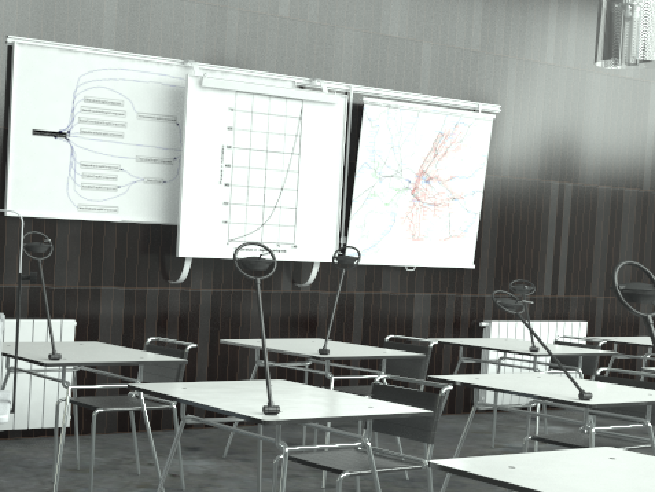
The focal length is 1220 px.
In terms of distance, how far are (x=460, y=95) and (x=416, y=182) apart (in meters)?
0.82

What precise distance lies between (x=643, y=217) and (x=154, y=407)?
5.68 meters

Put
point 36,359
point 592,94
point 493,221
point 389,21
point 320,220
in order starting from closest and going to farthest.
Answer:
point 36,359, point 320,220, point 389,21, point 493,221, point 592,94

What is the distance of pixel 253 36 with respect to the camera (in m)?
7.72

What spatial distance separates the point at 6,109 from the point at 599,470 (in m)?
4.54

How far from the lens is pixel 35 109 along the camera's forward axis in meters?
6.78

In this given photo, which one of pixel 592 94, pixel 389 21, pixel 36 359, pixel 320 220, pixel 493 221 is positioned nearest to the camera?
pixel 36 359

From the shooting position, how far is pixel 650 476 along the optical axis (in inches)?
123

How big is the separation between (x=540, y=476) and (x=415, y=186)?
5.47 metres

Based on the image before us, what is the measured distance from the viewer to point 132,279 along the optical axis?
723 centimetres

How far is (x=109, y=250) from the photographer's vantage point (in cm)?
712

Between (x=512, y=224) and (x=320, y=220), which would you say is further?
(x=512, y=224)

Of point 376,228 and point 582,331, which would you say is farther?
point 582,331

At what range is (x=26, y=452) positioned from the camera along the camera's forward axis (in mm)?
6423

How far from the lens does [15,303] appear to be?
6.78 m

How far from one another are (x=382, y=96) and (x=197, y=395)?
178 inches

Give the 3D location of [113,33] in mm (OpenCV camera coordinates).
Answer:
(-1256, -1242, 7116)

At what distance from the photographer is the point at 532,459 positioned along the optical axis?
129 inches

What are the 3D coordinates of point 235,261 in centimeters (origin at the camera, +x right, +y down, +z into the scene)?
(-30, 5, 400)

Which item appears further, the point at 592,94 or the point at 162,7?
the point at 592,94

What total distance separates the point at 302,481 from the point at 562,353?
1.72 meters

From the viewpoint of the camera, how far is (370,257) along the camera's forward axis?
8.25m

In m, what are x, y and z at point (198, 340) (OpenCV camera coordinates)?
(-0.80, 0.59, 7.53)
